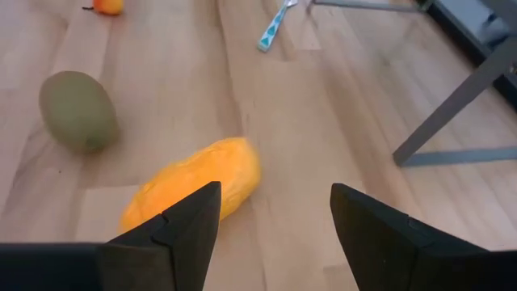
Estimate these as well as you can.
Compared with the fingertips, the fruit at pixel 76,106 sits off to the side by 0.147 m to the left.
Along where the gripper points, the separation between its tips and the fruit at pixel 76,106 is 0.098 m.
